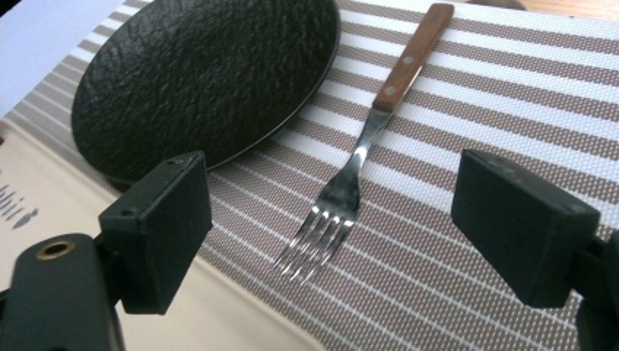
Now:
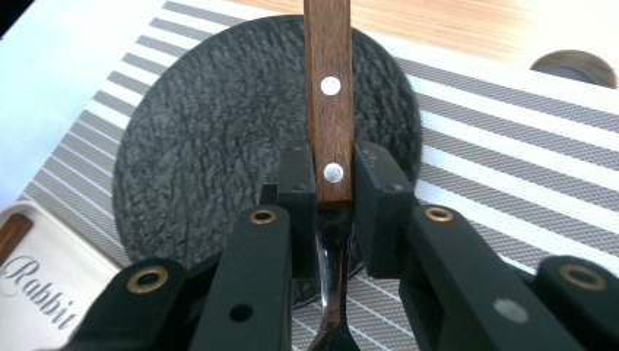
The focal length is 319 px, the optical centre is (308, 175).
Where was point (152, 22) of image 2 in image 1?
out of view
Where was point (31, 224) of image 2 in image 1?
[2, 141]
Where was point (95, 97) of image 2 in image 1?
[80, 45]
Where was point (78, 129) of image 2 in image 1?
[60, 69]
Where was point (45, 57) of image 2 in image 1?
[44, 19]
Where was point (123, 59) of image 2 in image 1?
[110, 16]
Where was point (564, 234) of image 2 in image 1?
[460, 119]
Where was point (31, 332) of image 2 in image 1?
out of view
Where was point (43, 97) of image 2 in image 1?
[35, 48]
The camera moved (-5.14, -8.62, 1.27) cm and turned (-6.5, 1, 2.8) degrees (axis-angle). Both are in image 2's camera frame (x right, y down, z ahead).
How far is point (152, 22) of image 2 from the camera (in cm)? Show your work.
Same point in image 1: out of view, so can't triangulate
Depth ≈ 31.3 cm
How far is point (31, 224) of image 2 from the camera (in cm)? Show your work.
Same point in image 1: (2, 141)
Lens distortion: small
With the camera's turn undone = (2, 141) rotated by (6.5, -1, -2.8) degrees = (-16, 119)
Shift in y = 119 - 224 = -105 px
Pixels from centre = 119 - 175 = -56 px
Depth = (focal length × move down - pixels from centre × move ahead) / shift = (319 × (-8.62) - (-56) × 1.27) / (-105) = (-2749.78 - (-71.12)) / (-105) = -2678.66 / (-105) = 25.5 cm
